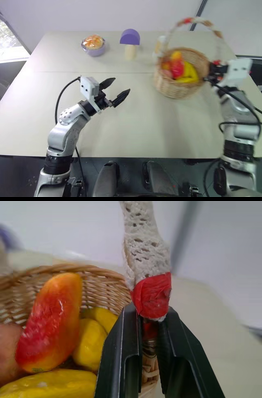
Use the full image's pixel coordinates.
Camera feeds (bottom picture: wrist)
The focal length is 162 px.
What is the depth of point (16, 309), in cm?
20.4
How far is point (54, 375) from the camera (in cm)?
14.1
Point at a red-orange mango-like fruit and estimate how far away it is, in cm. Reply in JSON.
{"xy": [48, 320], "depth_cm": 14.9}
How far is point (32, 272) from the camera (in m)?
0.202
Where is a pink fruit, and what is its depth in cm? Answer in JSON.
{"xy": [6, 353], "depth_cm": 15.5}
